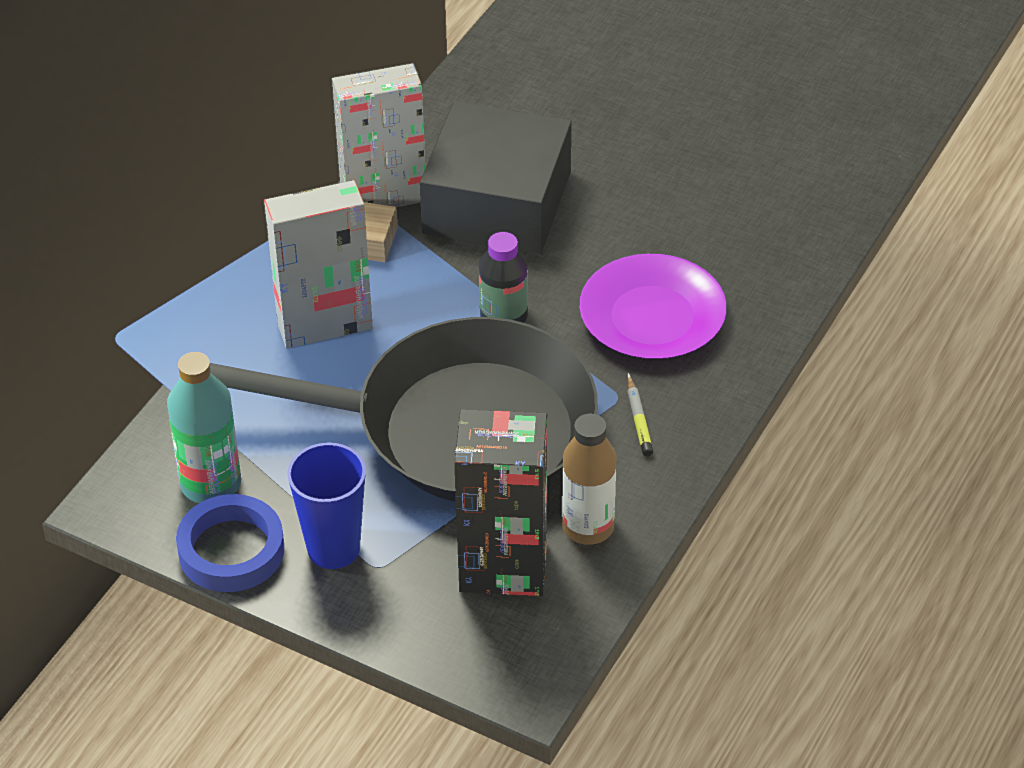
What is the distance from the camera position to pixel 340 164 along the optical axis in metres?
2.822

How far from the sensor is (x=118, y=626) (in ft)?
11.349

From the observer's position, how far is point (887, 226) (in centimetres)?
283.6

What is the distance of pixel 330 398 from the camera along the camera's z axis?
259.6cm

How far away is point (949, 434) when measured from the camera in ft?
12.077

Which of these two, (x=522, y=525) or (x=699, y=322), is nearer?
(x=522, y=525)

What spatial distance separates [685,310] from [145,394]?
3.093 ft

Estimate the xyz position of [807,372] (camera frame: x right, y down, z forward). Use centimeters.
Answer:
(43.2, -1.7, 376.6)

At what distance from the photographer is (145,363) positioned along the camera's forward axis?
8.842 ft

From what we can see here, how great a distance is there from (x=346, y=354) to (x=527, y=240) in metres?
0.245

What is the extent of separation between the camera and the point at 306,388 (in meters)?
2.595

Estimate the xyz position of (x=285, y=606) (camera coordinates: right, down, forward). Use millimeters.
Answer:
(-218, 214, 2476)

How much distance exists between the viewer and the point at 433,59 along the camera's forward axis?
384.7 cm

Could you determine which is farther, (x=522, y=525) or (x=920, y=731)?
(x=920, y=731)

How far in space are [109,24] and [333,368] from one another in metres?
0.575

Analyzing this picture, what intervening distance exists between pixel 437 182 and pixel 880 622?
1042mm

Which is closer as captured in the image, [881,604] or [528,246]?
[528,246]
